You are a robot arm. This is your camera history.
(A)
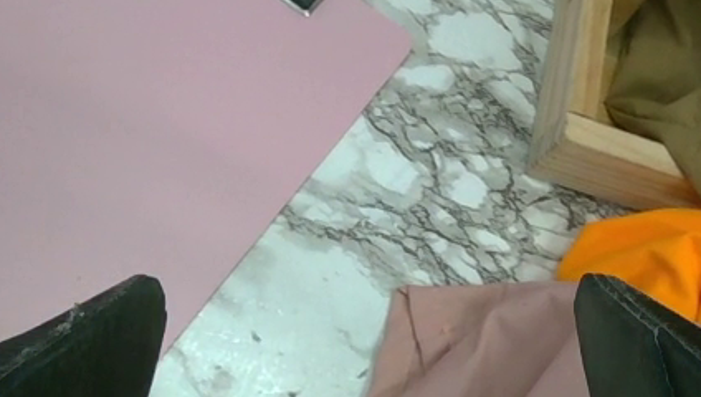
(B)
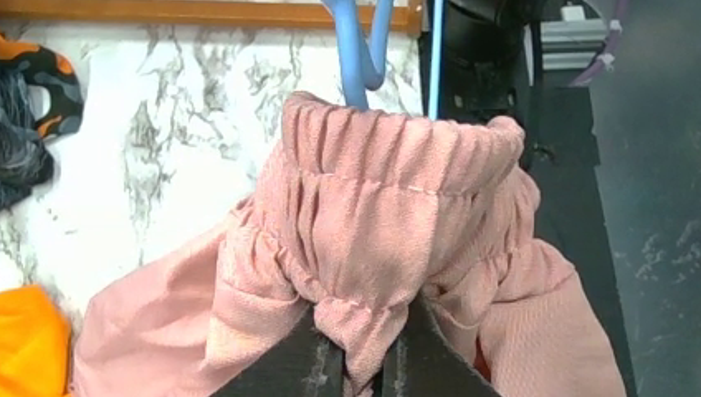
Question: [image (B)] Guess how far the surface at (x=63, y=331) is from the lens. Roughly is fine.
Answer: 462 millimeters

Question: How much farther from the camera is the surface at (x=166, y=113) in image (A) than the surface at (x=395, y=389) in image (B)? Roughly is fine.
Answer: 297 millimeters

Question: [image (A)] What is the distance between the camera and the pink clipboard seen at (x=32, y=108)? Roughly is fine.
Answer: 372 millimeters

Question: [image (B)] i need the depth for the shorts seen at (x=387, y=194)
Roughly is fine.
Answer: 108 millimeters

